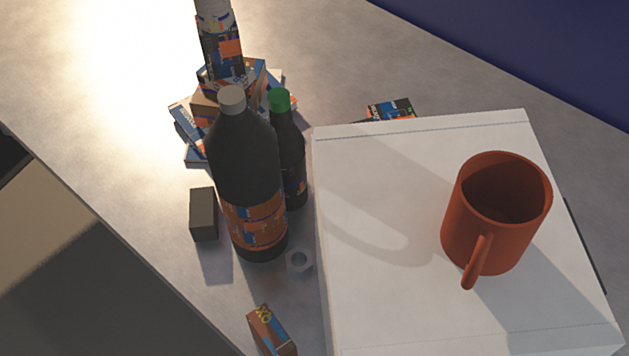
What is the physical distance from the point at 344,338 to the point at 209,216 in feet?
1.370

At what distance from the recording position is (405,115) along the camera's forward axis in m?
0.896

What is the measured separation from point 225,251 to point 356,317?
40.8 centimetres

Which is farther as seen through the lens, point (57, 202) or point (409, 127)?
point (57, 202)

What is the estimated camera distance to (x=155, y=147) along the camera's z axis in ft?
3.123

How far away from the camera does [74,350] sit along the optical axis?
4.974 ft

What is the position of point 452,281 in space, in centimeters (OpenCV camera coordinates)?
(12.0, 9.0, 47.6)

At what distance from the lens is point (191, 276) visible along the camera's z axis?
31.77 inches

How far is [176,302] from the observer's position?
159.3cm

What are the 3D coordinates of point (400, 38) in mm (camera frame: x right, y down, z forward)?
(172, -281, 1104)

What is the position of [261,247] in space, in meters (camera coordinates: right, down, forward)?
(-0.075, 0.099, 0.779)

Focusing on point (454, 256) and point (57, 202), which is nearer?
point (454, 256)

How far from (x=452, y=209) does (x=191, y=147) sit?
23.27 inches

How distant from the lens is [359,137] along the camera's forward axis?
57.4 cm

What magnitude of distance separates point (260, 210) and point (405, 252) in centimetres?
26.0

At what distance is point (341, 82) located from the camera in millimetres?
1035

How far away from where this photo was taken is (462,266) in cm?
47.9

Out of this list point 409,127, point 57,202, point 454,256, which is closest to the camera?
point 454,256

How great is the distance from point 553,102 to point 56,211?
1527mm

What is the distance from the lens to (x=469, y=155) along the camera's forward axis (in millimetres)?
557

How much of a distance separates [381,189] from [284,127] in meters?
0.233

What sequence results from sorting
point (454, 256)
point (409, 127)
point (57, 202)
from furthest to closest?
point (57, 202) → point (409, 127) → point (454, 256)
